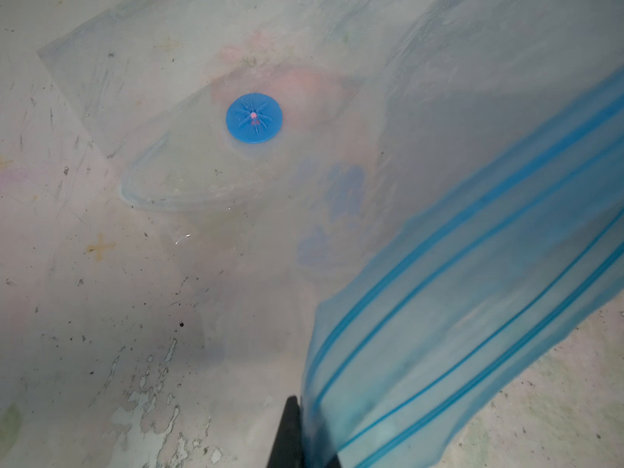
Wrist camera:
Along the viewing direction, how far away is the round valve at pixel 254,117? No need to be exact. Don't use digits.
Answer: twenty-six centimetres
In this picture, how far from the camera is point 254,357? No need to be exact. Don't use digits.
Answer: nineteen centimetres
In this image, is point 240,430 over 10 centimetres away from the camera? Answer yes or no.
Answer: yes
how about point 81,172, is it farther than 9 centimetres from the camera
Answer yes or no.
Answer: yes
